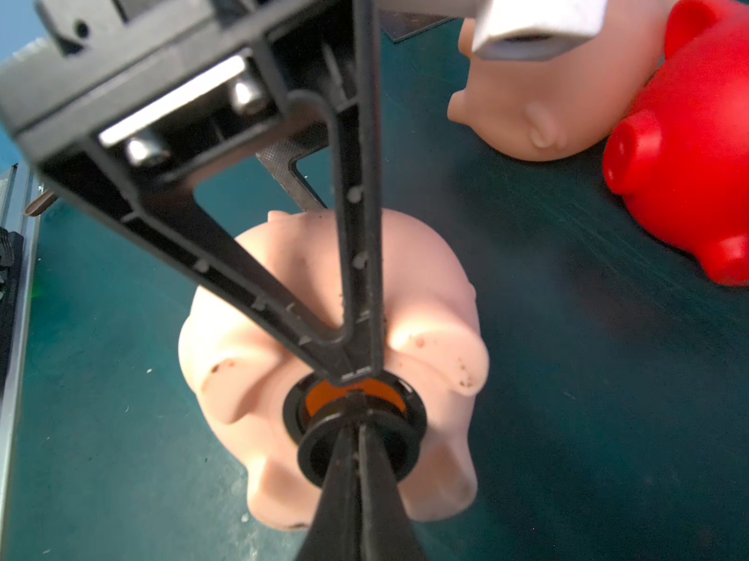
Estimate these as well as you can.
The forward distance from the fingertips along the approach axis to the rounded peach-pink plastic piggy bank @ (240,370) is 5 mm.
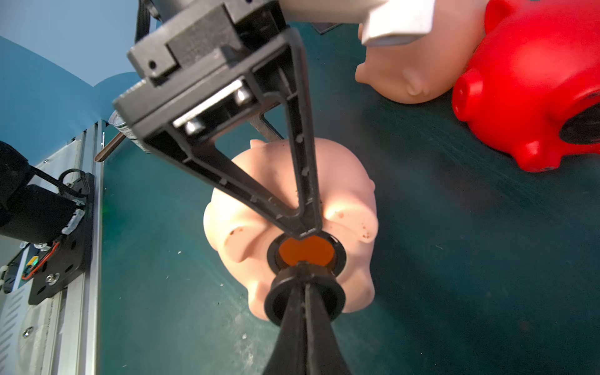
The forward distance from the fingertips along the approach axis to the rounded peach-pink plastic piggy bank @ (413,72) is 162 mm.
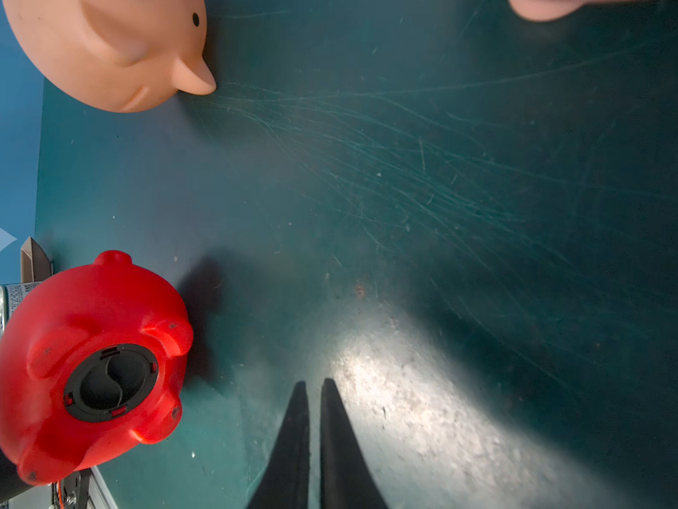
The forward distance from the fingertips along the approach axis to the glossy red piggy bank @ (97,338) is 49 mm.
